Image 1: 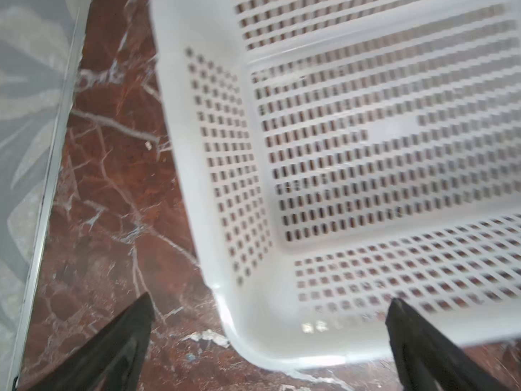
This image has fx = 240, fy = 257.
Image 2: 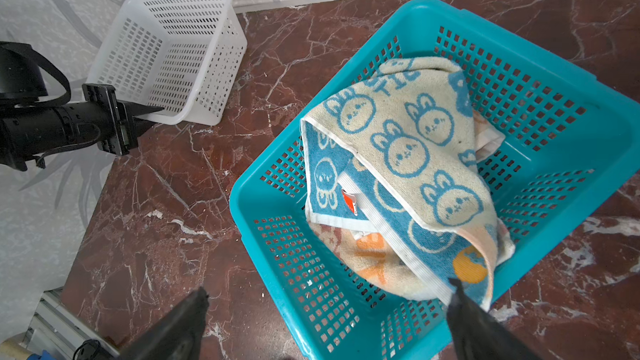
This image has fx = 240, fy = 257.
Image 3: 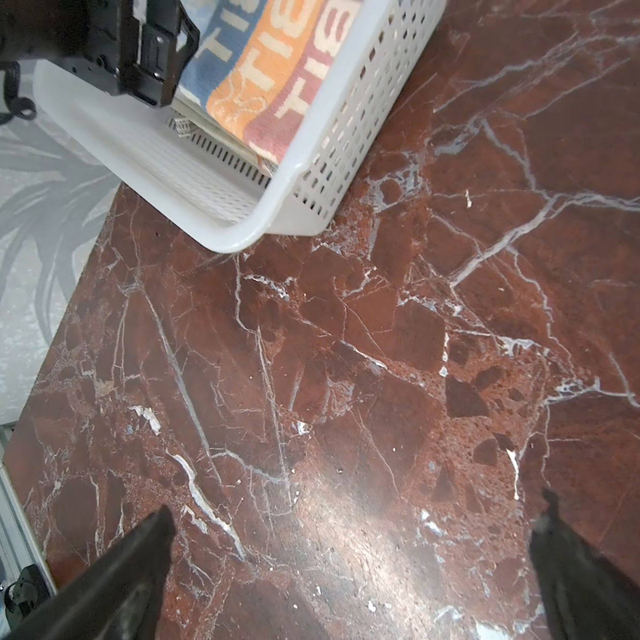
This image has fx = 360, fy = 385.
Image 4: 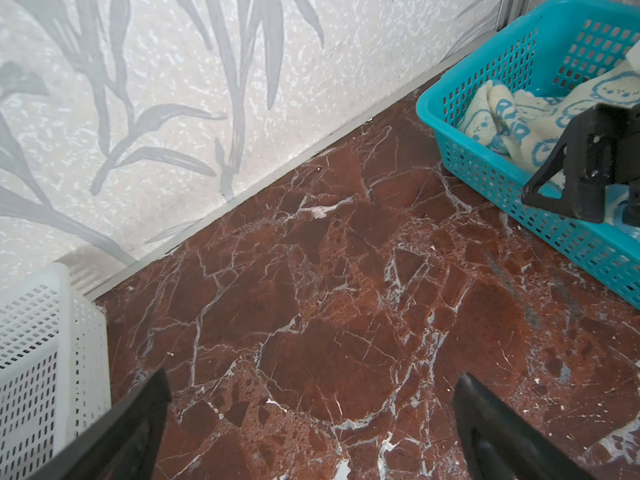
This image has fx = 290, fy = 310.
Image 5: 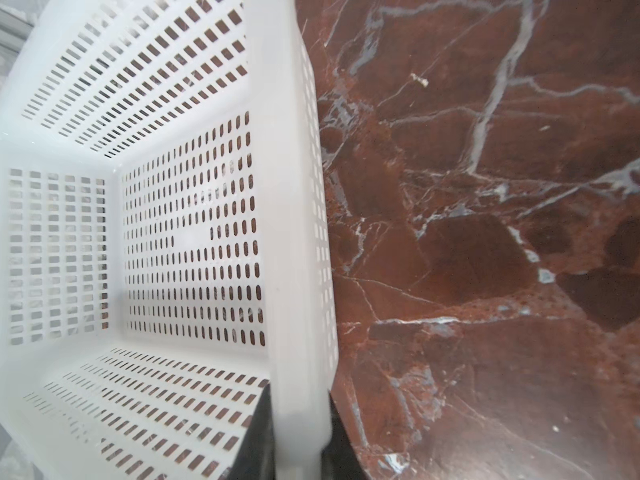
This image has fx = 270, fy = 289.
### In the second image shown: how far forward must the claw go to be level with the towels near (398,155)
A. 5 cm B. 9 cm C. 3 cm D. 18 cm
D

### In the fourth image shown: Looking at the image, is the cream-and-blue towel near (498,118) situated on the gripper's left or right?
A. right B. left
A

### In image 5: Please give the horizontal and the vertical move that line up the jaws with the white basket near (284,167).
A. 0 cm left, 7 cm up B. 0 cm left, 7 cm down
A

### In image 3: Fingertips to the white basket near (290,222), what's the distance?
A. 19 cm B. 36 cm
A

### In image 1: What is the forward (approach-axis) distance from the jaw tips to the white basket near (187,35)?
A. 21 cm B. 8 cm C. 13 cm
C

